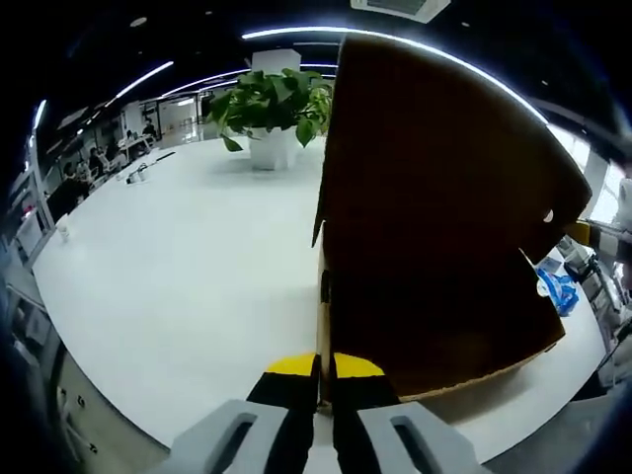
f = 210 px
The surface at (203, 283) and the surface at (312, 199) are 26.8 centimetres apart.
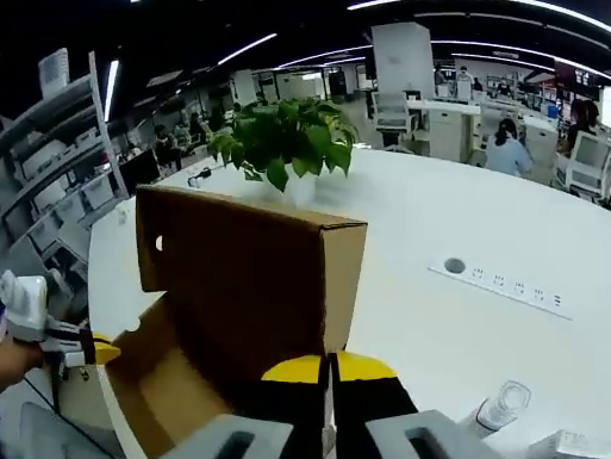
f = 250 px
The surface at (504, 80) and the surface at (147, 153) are 687.6 centimetres apart.
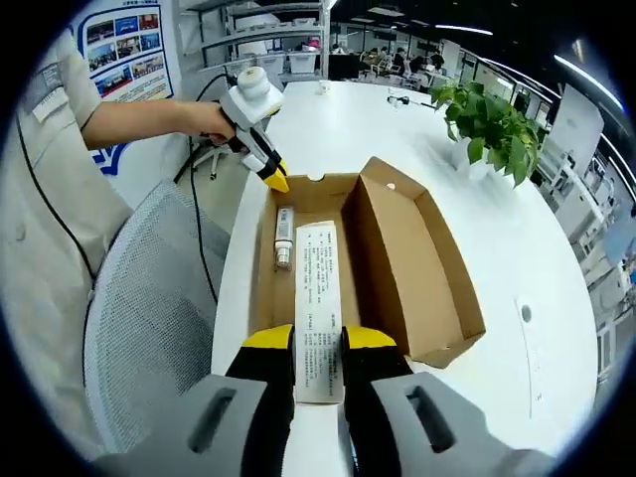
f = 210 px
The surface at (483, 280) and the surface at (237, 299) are 45.0 centimetres apart.
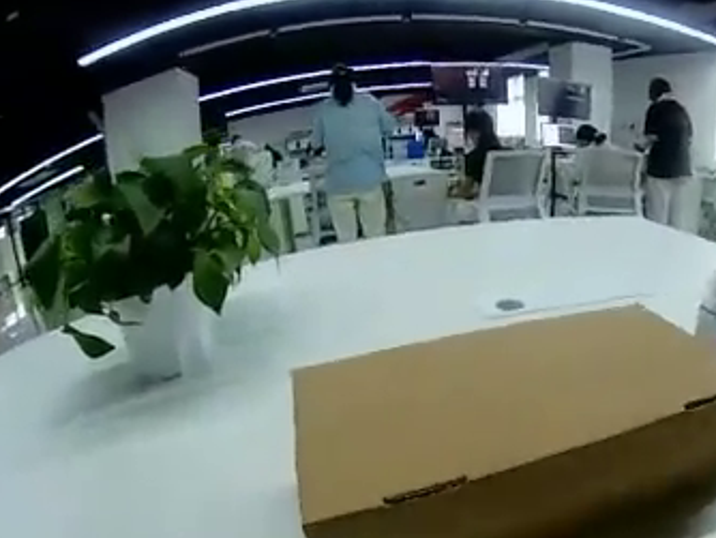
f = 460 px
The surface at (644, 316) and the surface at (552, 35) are 616.2 centimetres apart.
